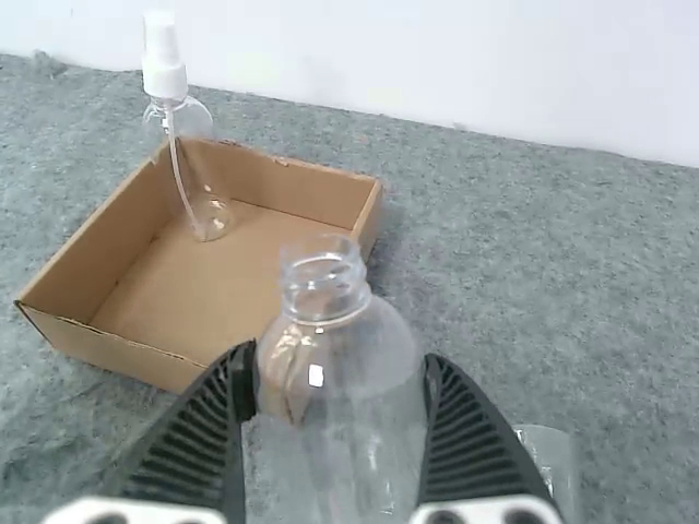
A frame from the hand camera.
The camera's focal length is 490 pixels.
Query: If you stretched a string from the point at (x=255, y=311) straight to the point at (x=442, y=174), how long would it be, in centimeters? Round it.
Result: 23 cm
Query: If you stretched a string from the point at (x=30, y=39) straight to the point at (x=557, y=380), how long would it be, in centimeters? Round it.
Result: 67 cm
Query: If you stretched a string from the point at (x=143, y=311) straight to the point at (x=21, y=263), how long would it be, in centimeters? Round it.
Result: 12 cm
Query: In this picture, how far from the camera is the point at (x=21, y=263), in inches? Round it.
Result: 15 in
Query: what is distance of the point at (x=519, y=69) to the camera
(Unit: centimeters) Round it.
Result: 47 cm
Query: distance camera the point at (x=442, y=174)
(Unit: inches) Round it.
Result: 19 in
